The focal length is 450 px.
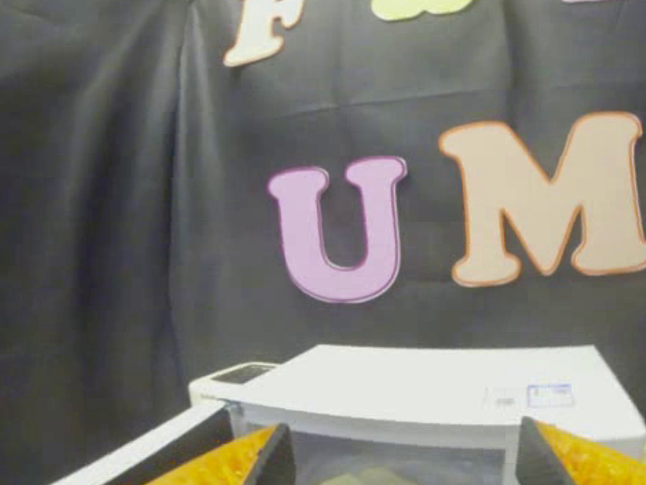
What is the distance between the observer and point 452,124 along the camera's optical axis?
780mm

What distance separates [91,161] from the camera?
91.9 centimetres

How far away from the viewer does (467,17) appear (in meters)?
0.76

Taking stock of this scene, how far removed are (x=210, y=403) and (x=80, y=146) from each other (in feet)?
2.58

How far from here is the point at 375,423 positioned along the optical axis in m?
0.38

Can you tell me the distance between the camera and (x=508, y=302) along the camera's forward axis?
0.74 meters

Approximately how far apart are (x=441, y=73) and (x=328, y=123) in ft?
0.84

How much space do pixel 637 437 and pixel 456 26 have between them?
0.85 metres

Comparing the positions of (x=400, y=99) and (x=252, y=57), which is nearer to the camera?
(x=400, y=99)

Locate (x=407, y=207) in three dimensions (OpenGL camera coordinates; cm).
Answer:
(15.7, 7.5, -81.9)

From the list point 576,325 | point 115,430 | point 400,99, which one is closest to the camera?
point 576,325

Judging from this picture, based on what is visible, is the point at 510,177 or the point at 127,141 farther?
the point at 127,141

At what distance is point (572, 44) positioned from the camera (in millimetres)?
669

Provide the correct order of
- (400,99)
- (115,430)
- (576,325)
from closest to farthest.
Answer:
(576,325) → (400,99) → (115,430)

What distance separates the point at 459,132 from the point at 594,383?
55.9 cm

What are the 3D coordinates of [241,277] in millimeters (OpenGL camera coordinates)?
(-176, -85, -938)

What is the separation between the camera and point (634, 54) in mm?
612

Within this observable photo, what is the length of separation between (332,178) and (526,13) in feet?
1.82

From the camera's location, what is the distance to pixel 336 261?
875 millimetres

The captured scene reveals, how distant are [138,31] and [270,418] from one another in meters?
1.09

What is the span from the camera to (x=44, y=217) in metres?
0.93

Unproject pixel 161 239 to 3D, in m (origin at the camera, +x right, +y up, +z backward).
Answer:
(-0.370, 0.008, -0.968)

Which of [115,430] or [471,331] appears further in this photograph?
[115,430]
